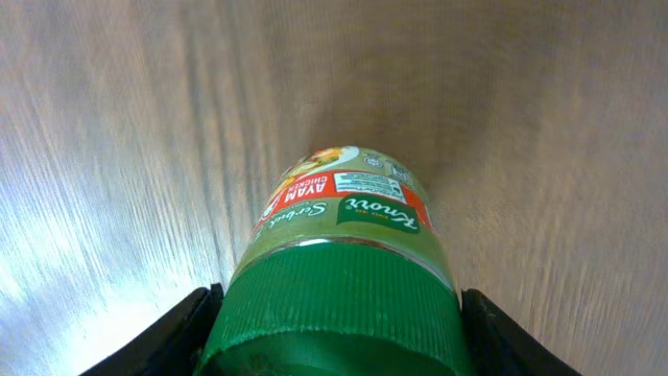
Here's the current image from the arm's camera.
In this image, how far are the gripper's fingertips from the green lid? Tell me briefly. -> 35 millimeters, roughly.
